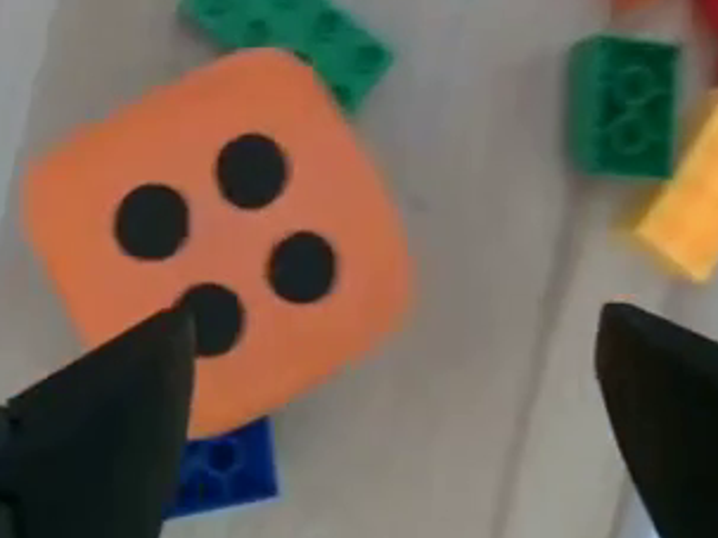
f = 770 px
The orange die at (221, 240) width? (in inches) 3.1
Tell which is farther away: the orange die at (221, 240) or the green brick at (292, 10). green brick
Find the depth of the blue brick at (223, 460). (in inches) 9.3
